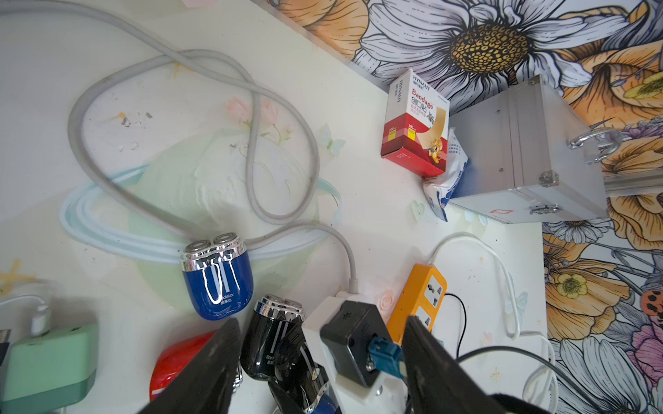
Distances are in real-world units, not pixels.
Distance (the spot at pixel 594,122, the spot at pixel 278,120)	57.7 centimetres.
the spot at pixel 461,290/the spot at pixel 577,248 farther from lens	The spot at pixel 577,248.
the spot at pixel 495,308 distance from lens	49.4 centimetres.
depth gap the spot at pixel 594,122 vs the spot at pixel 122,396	23.5 centimetres.
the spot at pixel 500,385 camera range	46.8 centimetres.
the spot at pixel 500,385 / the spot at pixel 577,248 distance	43.0 centimetres.
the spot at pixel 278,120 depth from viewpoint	29.8 centimetres.
